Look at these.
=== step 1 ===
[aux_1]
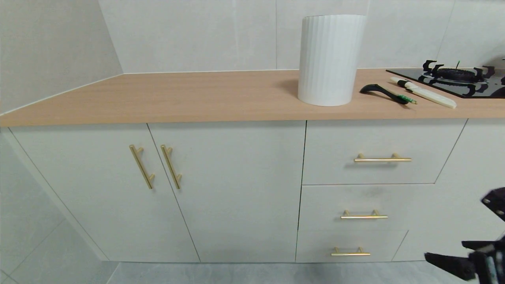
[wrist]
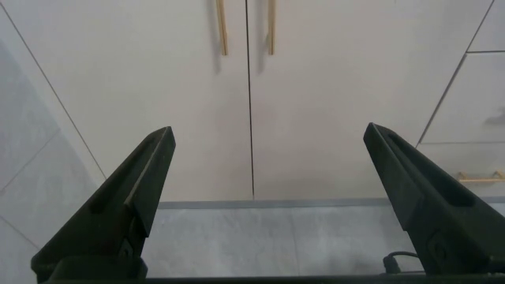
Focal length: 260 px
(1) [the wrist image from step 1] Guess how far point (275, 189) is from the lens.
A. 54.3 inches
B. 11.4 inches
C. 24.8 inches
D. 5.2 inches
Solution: C
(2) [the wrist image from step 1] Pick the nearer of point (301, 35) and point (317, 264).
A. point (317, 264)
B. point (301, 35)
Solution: B
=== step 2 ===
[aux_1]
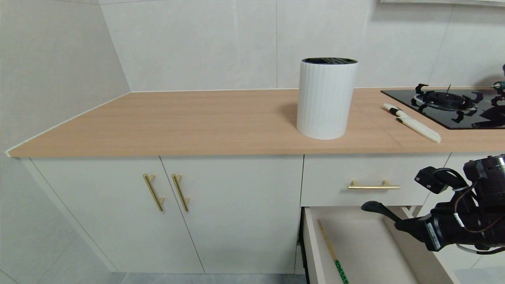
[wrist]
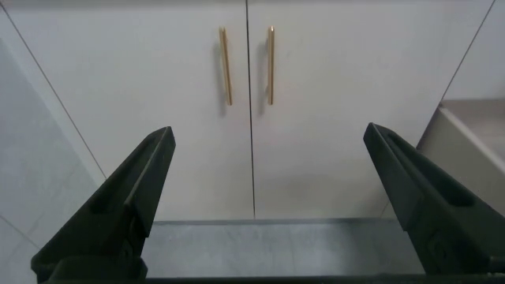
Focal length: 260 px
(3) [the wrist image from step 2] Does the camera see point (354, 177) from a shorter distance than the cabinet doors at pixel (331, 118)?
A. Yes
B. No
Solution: B
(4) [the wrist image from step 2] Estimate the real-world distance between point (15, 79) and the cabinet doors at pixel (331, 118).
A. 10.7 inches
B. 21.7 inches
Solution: B
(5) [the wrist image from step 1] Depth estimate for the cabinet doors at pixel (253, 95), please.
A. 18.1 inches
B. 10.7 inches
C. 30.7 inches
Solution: A
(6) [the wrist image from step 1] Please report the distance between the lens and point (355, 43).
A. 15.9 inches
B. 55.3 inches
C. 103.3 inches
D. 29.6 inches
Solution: A
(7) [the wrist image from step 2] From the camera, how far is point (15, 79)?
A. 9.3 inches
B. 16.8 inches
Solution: B
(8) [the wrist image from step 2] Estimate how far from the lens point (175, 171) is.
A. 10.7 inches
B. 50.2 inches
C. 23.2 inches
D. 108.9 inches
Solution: C
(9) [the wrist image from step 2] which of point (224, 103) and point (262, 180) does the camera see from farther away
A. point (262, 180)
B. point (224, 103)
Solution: A
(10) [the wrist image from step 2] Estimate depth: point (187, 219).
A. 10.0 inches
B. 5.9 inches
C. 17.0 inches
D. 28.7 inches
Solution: D
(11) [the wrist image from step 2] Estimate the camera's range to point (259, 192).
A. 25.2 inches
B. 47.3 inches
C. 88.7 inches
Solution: A
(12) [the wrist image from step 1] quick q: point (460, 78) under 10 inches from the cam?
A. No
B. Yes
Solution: A
